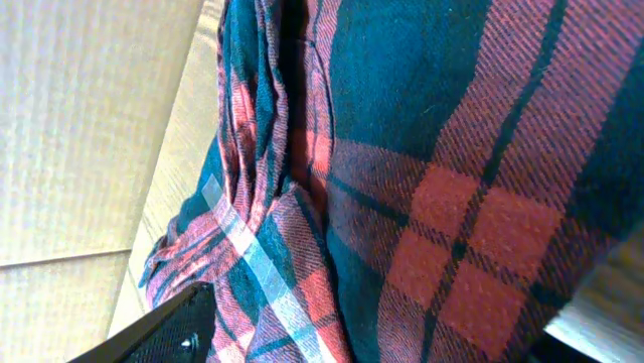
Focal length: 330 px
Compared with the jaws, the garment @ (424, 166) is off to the right.
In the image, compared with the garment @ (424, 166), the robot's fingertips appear lower.
